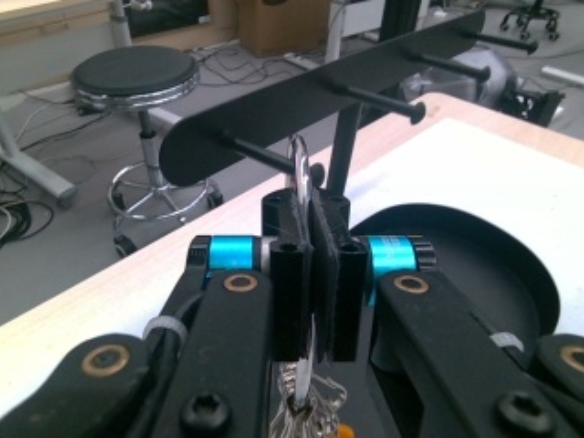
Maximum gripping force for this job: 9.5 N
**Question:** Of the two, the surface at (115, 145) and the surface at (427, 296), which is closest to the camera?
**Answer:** the surface at (427, 296)

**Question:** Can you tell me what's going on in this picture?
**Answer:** A black robot gripper holds a shiny metal item up by a black rack with pegs, above a light-coloured table, with a round stool and cables on the floor behind.

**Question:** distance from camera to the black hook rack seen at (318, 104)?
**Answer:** 17 centimetres

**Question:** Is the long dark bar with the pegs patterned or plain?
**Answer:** It is plain black, with no visible pattern.

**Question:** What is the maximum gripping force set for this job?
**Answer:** The maximum gripping force is set to 9.5 N.

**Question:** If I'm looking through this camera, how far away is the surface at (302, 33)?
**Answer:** 242 centimetres

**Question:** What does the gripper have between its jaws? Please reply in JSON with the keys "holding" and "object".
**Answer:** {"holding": true, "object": "shiny silver metal item with a loop at the top"}

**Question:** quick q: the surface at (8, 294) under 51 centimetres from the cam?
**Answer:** no

